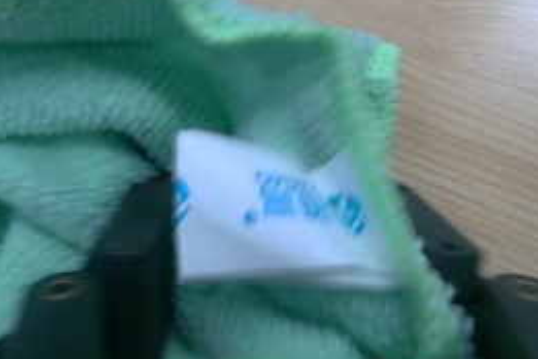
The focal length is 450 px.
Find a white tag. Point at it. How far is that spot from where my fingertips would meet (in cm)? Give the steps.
Where the fingertips would meet: pixel (263, 219), depth ≈ 11.2 cm
White tag: pixel (279, 221), depth ≈ 7.8 cm
Forward = object depth − fingertip depth = 7.8 − 11.2 = -3.4 cm
Right of the fingertips ≈ 0.0 cm
Down from the fingertips ≈ -0.2 cm
Total distance = √(forward² + right² + down²) = √((-3.4)² + 0.0² + (-0.2)²) = 3.4 cm
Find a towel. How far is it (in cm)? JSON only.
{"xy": [29, 71], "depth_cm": 9.0}
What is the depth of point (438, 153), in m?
0.121
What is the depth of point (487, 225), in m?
0.109
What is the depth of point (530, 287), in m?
0.068
